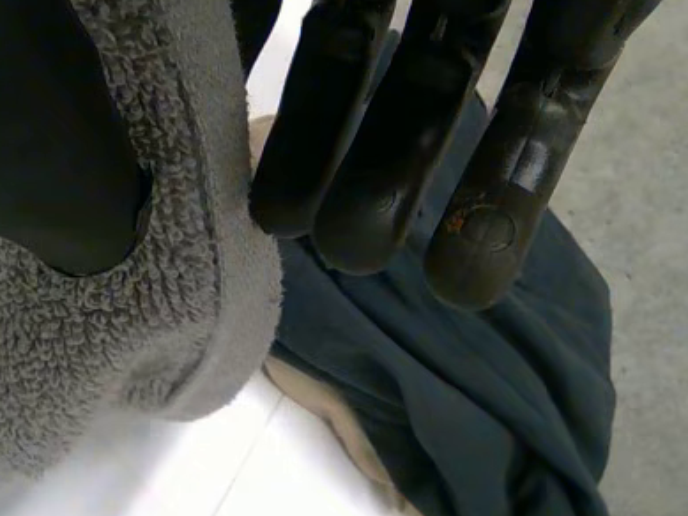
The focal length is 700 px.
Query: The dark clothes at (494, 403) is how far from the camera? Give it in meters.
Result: That's 0.299 m.
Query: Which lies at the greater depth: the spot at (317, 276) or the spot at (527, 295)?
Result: Looks like the spot at (527, 295).
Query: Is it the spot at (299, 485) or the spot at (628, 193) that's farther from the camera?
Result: the spot at (628, 193)
